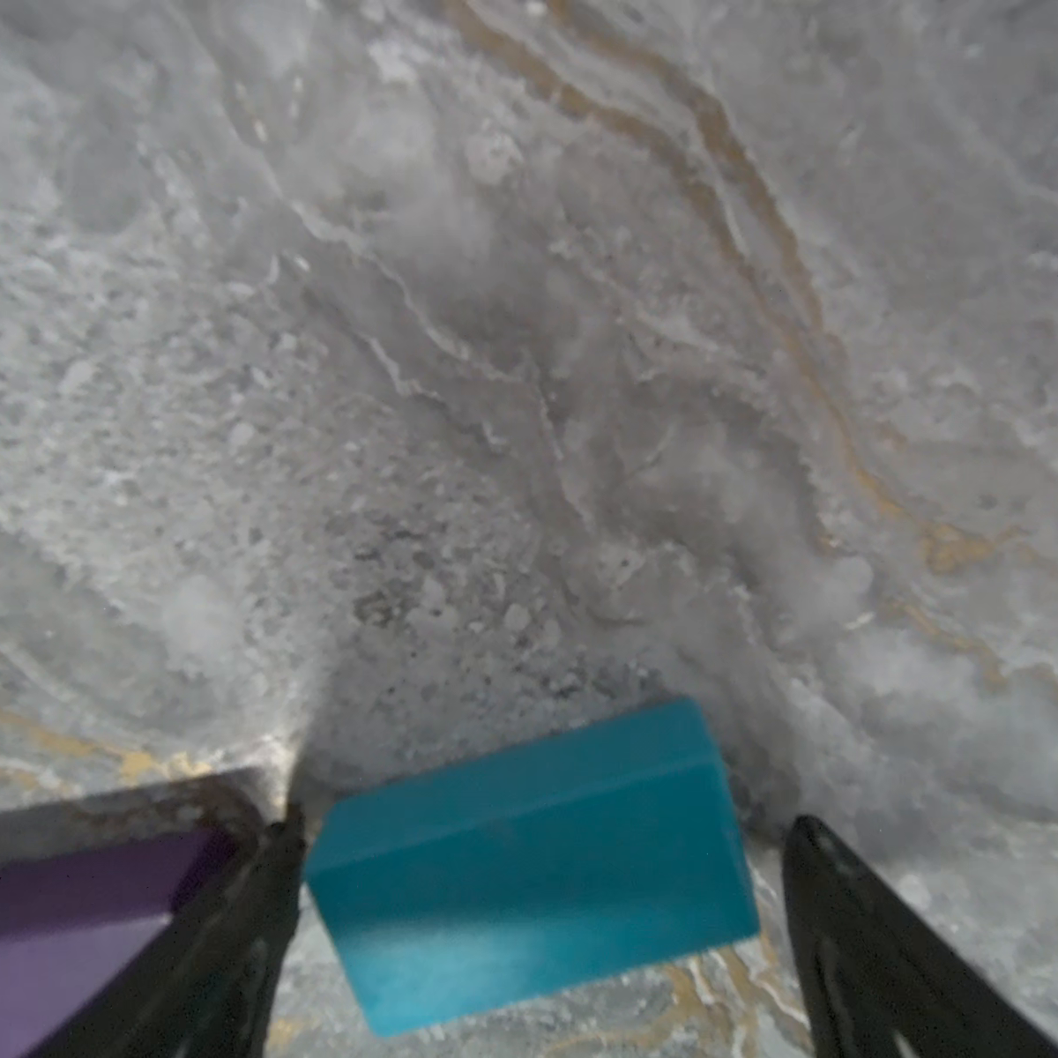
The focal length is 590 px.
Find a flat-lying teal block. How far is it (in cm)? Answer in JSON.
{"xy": [535, 868], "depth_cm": 8.3}
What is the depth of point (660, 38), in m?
0.074
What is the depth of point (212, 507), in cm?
8.5
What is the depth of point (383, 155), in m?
0.076
